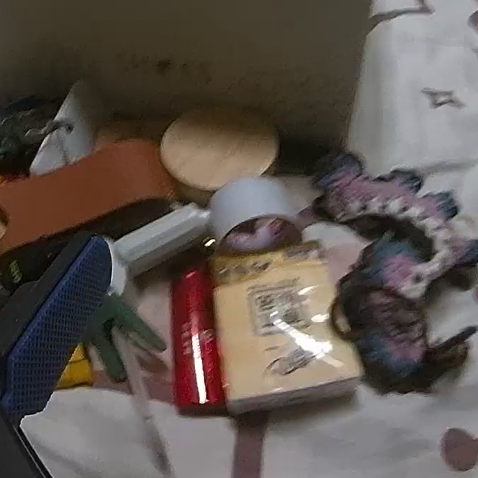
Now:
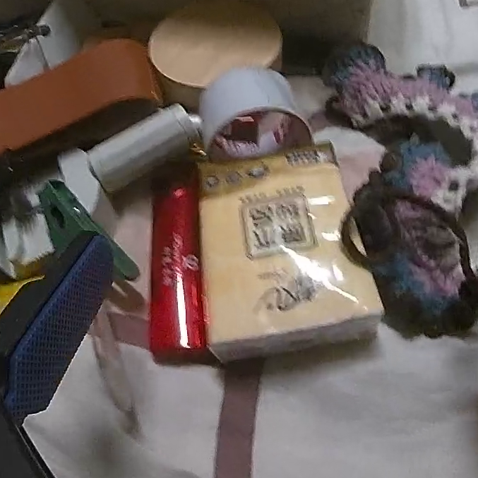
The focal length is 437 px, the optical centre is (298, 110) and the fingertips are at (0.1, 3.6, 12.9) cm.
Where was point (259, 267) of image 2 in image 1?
[265, 342]
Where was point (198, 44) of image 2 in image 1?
[204, 148]
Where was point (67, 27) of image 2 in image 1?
[81, 116]
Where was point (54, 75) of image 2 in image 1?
[77, 168]
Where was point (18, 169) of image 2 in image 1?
[50, 252]
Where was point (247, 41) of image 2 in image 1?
[247, 147]
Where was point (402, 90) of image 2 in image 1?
[377, 193]
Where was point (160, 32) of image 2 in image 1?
[170, 135]
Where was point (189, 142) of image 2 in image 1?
[201, 236]
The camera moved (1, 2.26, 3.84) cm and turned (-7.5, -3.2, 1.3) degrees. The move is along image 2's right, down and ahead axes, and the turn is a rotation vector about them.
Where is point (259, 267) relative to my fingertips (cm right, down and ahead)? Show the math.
Match in image 1: (265, 342)
Lens distortion: noticeable, but triangulation still works here
Corrected for the turn = (265, 342) rotated by (7.5, 3.2, -1.3) degrees = (295, 273)
Disparity in x = 295 - 259 = 36 px
Pixels from centre = 295 - 298 = -3 px
Depth = (focal length * move right - pixels from centre * move ahead) / disparity = (437 * 1 - (-3) * 3.84) / 36 = (437 - (-11.52)) / 36 = 448.52 / 36 = 12.5 cm
Right of the camera: about -1.2 cm
Down from the camera: about 4.7 cm
From the fingertips = (right, down, depth) - fingertips = (-1.2, 4.7, 12.5) - (0.1, 3.6, 12.9) = (-1.3, 1.1, -0.4) cm
Would closing now pinch that exact spot? yes
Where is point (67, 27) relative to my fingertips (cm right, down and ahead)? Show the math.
Match in image 1: (81, 116)
Lens distortion: too large to triangulate
Estimated depth: about 22.7 cm
Right of the camera: about -13.5 cm
Down from the camera: about -4.9 cm
From the fingertips = (right, down, depth) - fingertips = (-13.5, -4.9, 22.7) - (0.1, 3.6, 12.9) = (-13.6, -8.5, 9.8) cm
Would closing now pinch that exact spot? no
